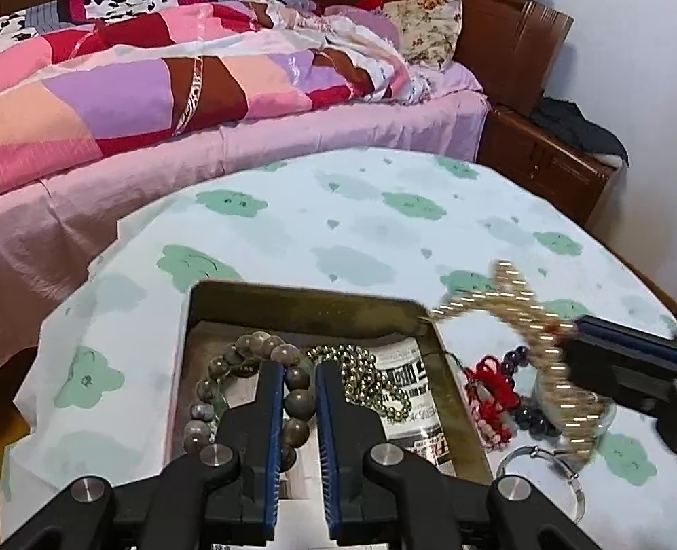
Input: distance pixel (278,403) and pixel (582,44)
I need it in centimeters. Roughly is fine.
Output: 192 centimeters
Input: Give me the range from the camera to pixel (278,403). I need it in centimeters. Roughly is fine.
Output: 10 centimeters
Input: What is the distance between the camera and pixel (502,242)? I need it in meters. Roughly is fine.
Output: 0.43 meters
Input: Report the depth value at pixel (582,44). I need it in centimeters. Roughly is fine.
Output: 135 centimeters
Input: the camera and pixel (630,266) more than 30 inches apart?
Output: yes
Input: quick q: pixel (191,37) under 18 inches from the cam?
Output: no
